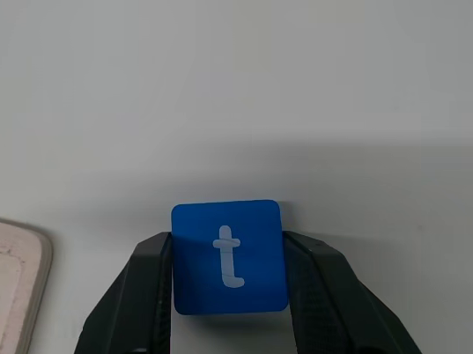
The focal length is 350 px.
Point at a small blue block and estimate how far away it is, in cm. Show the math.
Location: (227, 244)
Endpoints: (225, 202), (231, 312)
Apparent size = √((231 - 225)² + (312 - 202)²) = 110 px
Real size ≈ 3.0 cm
Distance = focal length · real size / apparent size = 350 · 3.0 / 110 = 9.5 cm
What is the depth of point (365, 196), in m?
0.115
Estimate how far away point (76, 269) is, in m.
0.114
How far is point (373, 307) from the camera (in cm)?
6.5
